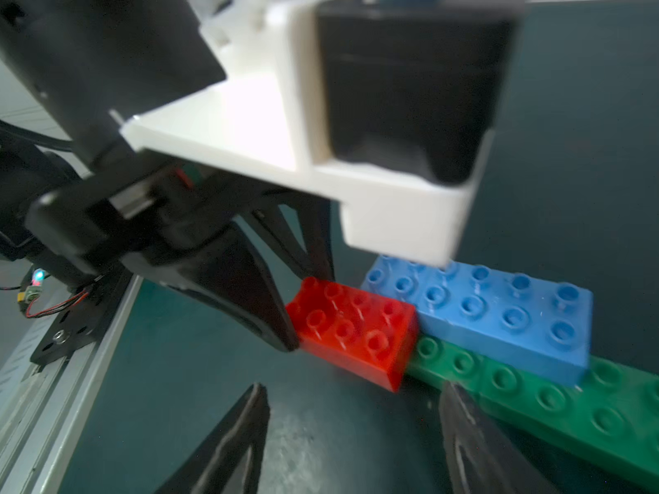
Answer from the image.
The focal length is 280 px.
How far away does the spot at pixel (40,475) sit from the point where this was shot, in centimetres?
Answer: 18.8
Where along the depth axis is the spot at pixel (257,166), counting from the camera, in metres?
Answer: 0.063
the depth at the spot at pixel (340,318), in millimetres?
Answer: 139
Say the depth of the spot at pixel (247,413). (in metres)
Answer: 0.091
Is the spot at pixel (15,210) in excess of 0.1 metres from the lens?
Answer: yes
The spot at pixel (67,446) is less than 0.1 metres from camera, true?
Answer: no
